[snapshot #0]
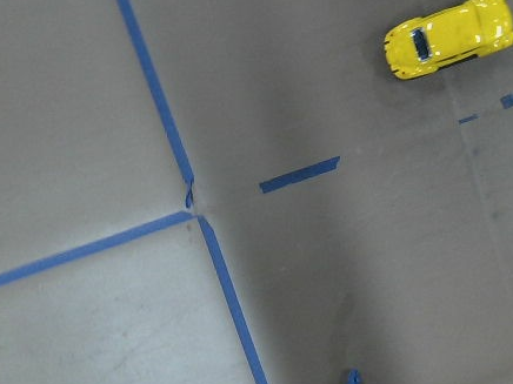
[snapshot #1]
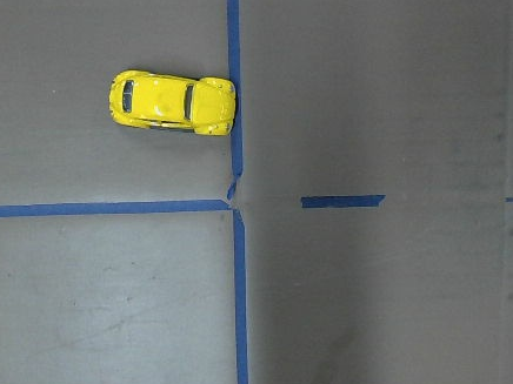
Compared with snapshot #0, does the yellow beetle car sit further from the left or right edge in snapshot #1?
right
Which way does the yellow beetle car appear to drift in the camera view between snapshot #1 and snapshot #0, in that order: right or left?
right
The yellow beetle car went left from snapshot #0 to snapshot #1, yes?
yes
